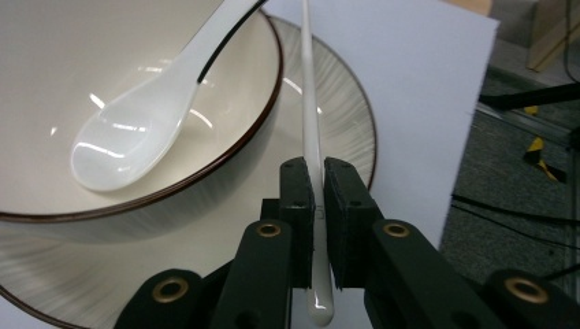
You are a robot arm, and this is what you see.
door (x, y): Not in the image
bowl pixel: 82,62
